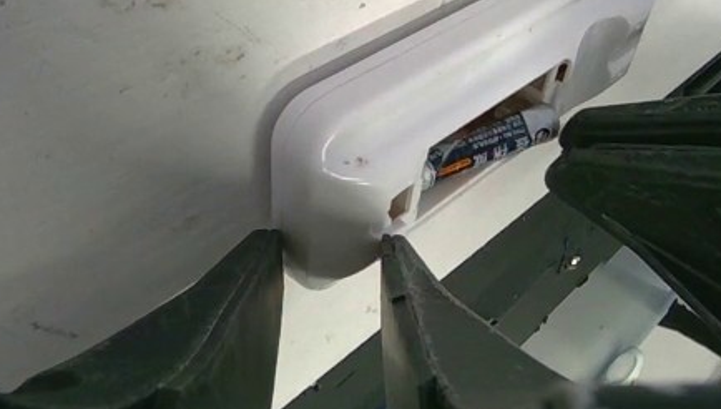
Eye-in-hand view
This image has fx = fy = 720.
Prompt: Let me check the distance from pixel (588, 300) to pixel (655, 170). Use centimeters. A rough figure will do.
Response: About 35 cm.

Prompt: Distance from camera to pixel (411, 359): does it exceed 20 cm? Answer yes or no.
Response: No.

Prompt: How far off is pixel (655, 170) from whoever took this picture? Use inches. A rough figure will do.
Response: About 6 in.

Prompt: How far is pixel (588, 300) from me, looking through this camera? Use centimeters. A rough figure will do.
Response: About 48 cm.

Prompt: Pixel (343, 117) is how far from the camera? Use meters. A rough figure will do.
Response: About 0.13 m.

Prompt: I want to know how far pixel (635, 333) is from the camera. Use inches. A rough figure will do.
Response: About 32 in.

